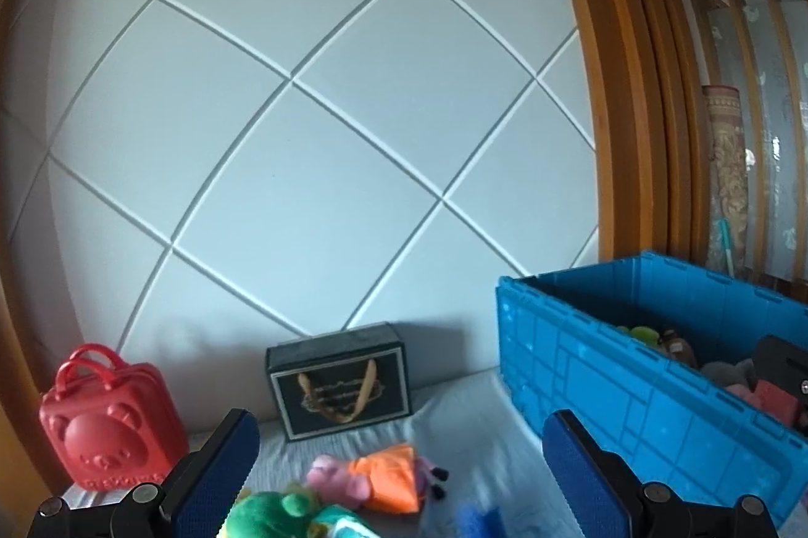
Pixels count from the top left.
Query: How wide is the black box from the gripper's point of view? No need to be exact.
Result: Probably around 27 centimeters.
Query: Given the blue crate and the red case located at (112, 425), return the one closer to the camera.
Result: That would be the blue crate.
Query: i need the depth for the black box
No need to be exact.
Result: It's about 74 centimeters away.
